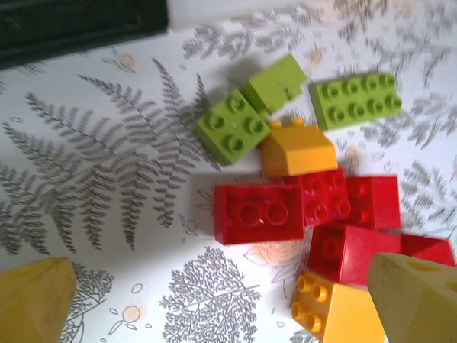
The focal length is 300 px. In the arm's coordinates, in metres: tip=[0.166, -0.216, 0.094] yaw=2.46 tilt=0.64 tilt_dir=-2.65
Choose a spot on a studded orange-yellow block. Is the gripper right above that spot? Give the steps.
Studded orange-yellow block: at (328, 312)
Where the gripper would land: (181, 238)
Error right in the image ~ 0.074 m
Error up in the image ~ -0.039 m
Image right, in the arm's axes = (cos(yaw), sin(yaw)) = (cos(2.46), sin(2.46)) = (-0.777, 0.630)
Image up, in the arm's axes = (-sin(yaw), cos(yaw)) = (-0.630, -0.777)
Move = error right * image right + error up * image up = 0.074 * (-0.777, 0.630) + (-0.039) * (-0.630, -0.777) = (-0.033, 0.077) m
Target = tip + move = (0.166, -0.216) + (-0.033, 0.077) = (0.133, -0.139) m
Length of the move = sqrt((-0.033)**2 + 0.077**2) = 0.084 m
Lined up (within 0.02 m)? 0.084 >= 0.02, so no
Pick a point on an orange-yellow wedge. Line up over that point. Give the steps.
Orange-yellow wedge: at (297, 148)
Where the gripper would land: (181, 238)
Error right in the image ~ 0.060 m
Error up in the image ~ 0.049 m
Image right, in the arm's axes = (cos(yaw), sin(yaw)) = (cos(2.46), sin(2.46)) = (-0.777, 0.630)
Image up, in the arm's axes = (-sin(yaw), cos(yaw)) = (-0.630, -0.777)
Move = error right * image right + error up * image up = 0.060 * (-0.777, 0.630) + 0.049 * (-0.630, -0.777) = (-0.077, 0.000) m
Target = tip + move = (0.166, -0.216) + (-0.077, 0.000) = (0.089, -0.216) m
Length of the move = sqrt((-0.077)**2 + 0.000**2) = 0.077 m
Lined up before the move (within 0.02 m)? 0.077 >= 0.02, so no
